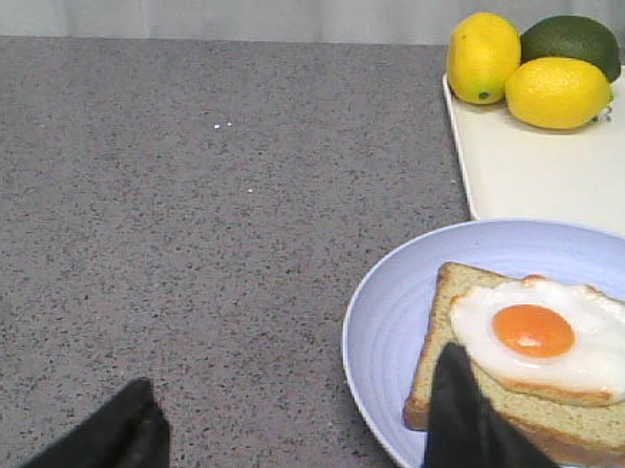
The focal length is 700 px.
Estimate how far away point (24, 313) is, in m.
0.420
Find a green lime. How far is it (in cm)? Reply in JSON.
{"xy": [583, 37], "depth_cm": 56.3}
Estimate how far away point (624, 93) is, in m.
0.634
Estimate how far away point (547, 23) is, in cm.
58.7
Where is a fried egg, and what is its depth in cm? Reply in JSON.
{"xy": [557, 342], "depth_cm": 34.8}
